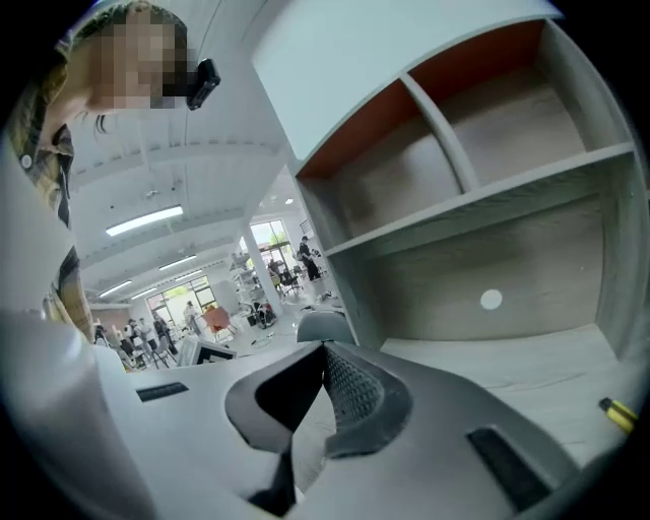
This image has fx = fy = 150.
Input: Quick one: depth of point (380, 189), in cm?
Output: Roughly 34.2 cm
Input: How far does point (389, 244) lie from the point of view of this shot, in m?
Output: Roughly 0.359 m
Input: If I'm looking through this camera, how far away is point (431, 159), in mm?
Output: Roughly 244 mm
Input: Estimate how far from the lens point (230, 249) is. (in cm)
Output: Roughly 429.8 cm
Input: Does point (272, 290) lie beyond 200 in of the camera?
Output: Nope
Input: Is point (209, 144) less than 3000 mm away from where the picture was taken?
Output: Yep
